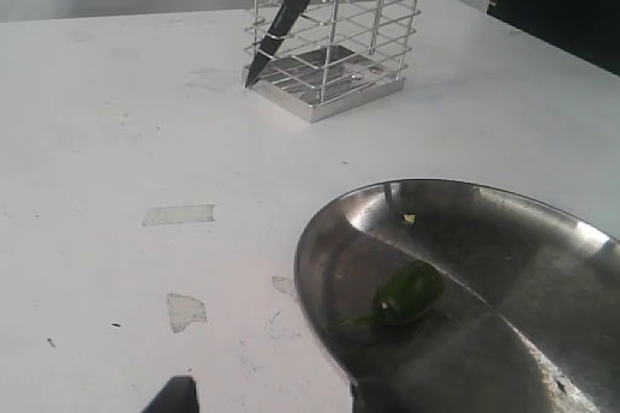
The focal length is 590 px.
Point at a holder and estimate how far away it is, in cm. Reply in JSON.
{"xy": [339, 60], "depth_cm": 62.6}
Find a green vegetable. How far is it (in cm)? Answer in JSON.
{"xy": [404, 299], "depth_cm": 34.1}
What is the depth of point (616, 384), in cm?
33.5
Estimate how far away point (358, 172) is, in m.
0.485
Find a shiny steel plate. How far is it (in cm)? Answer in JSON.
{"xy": [529, 366], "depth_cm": 33.9}
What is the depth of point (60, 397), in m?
0.278
